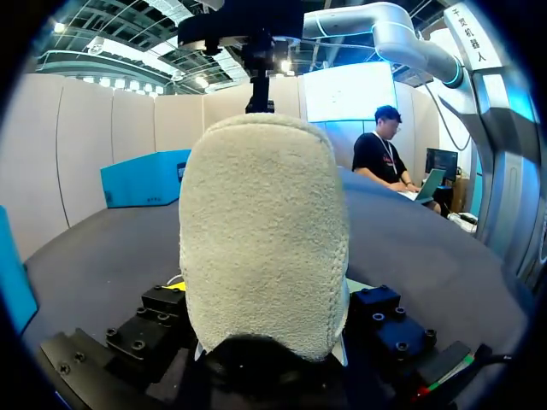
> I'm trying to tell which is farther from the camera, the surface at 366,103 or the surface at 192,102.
The surface at 192,102
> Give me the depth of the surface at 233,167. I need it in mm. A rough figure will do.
Approximately 48 mm
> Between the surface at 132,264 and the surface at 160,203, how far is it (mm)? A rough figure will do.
Approximately 280 mm
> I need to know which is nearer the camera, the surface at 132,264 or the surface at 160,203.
The surface at 132,264
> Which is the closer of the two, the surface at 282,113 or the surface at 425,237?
The surface at 425,237
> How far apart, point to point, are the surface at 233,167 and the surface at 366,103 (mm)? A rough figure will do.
Approximately 1935 mm
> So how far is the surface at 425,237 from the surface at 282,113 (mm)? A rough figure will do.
Approximately 2319 mm
